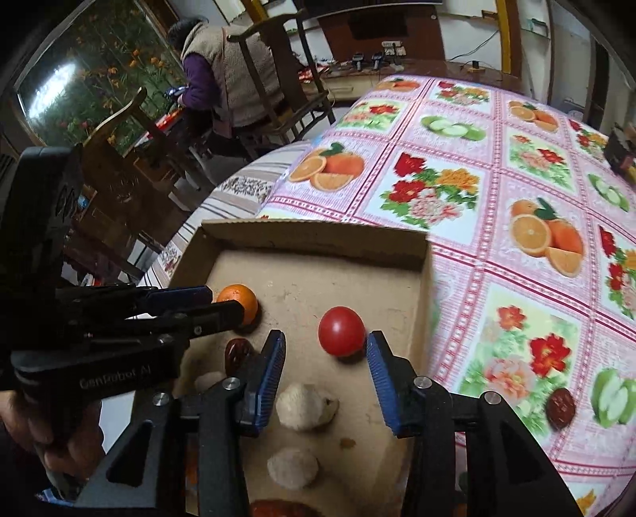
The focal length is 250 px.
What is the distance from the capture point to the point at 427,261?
0.152 metres

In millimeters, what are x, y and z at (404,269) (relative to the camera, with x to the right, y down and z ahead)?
(60, -3, 179)

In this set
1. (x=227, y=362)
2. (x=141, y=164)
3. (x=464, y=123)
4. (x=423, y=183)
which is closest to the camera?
(x=227, y=362)

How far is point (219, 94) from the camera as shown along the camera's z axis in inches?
32.90

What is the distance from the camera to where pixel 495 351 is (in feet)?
0.435

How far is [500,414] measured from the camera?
5.7 cm

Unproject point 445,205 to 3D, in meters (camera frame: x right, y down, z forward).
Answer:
(0.109, -0.061, 0.196)

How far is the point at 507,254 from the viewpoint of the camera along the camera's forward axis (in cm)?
15.8

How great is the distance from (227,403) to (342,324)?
91 mm

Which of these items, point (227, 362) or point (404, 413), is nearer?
point (404, 413)

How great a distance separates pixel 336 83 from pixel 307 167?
2.006 m

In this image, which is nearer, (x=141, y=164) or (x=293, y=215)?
(x=293, y=215)

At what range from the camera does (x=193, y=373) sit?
0.604 ft

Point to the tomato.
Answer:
[341,331]

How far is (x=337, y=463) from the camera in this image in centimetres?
12.8

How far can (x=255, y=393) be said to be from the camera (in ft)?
0.246

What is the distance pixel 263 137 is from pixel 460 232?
4.144 feet

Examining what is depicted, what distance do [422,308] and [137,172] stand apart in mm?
776
